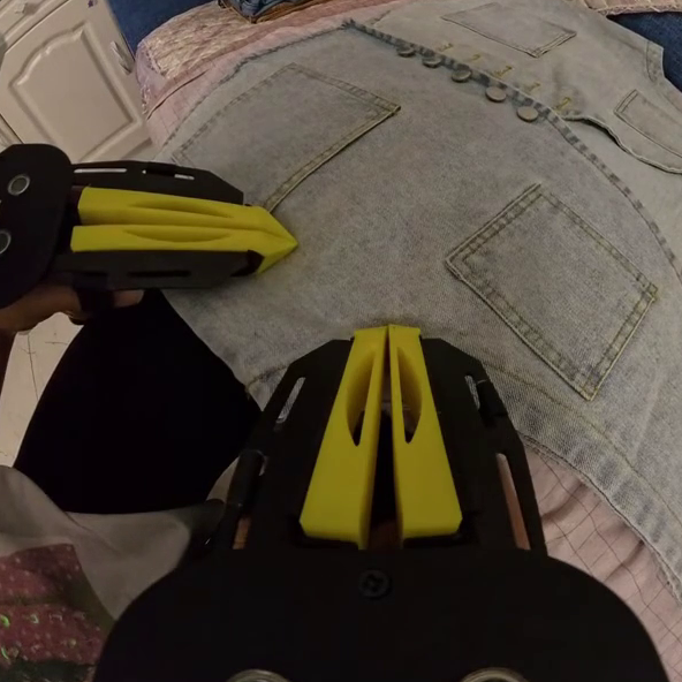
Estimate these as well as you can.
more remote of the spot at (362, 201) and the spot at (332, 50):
the spot at (332, 50)
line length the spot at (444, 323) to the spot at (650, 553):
25.6 centimeters
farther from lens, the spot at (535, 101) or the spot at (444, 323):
the spot at (535, 101)
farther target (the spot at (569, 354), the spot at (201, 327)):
the spot at (201, 327)
